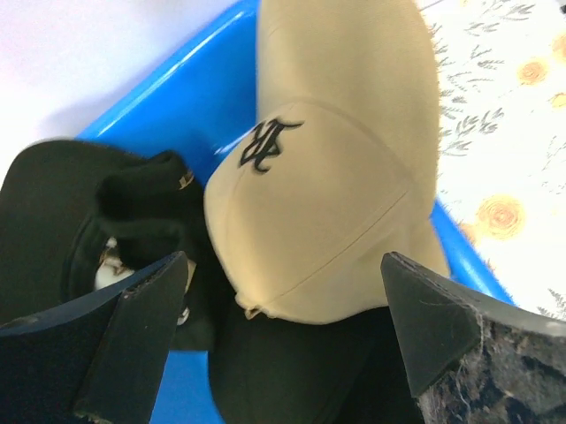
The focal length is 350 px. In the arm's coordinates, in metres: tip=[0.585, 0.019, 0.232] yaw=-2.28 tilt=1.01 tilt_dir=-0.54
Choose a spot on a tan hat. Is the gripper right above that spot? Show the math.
Tan hat: pixel (327, 189)
Where the gripper would land: (308, 258)
Gap right in the image ≈ 0.012 m
Gap up in the image ≈ 0.038 m
Image right, in the arm's axes = (cos(yaw), sin(yaw)) = (cos(-2.28), sin(-2.28)) = (-0.651, -0.759)
Image up, in the arm's axes = (-sin(yaw), cos(yaw)) = (0.759, -0.651)
Move = gap right × image right + gap up × image up = 0.012 × (-0.651, -0.759) + 0.038 × (0.759, -0.651) = (0.021, -0.034) m
New position = tip + move = (0.585, 0.019) + (0.021, -0.034) = (0.606, -0.015) m
Distance to move = √(0.021² + (-0.034)²) = 0.040 m
Lined up (within 0.02 m)? 0.040 ≥ 0.02, so no
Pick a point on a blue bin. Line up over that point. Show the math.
Blue bin: pixel (193, 106)
Where the gripper would land: (308, 258)
Gap right in the image ≈ -0.123 m
Gap up in the image ≈ 0.138 m
Image right, in the arm's axes = (cos(yaw), sin(yaw)) = (cos(-2.28), sin(-2.28)) = (-0.651, -0.759)
Image up, in the arm's axes = (-sin(yaw), cos(yaw)) = (0.759, -0.651)
Move = gap right × image right + gap up × image up = -0.123 × (-0.651, -0.759) + 0.138 × (0.759, -0.651) = (0.185, 0.004) m
New position = tip + move = (0.585, 0.019) + (0.185, 0.004) = (0.770, 0.023) m
Distance to move = √(0.185² + 0.004²) = 0.185 m
Already lined up (within 0.02 m)? 0.185 ≥ 0.02, so no
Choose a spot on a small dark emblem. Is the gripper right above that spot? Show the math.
Small dark emblem: pixel (263, 146)
Where the gripper would land: (308, 258)
Gap right in the image ≈ -0.031 m
Gap up in the image ≈ 0.071 m
Image right, in the arm's axes = (cos(yaw), sin(yaw)) = (cos(-2.28), sin(-2.28)) = (-0.651, -0.759)
Image up, in the arm's axes = (-sin(yaw), cos(yaw)) = (0.759, -0.651)
Move = gap right × image right + gap up × image up = -0.031 × (-0.651, -0.759) + 0.071 × (0.759, -0.651) = (0.074, -0.023) m
New position = tip + move = (0.585, 0.019) + (0.074, -0.023) = (0.659, -0.004) m
Distance to move = √(0.074² + (-0.023)²) = 0.077 m
Lined up (within 0.02 m)? 0.077 ≥ 0.02, so no
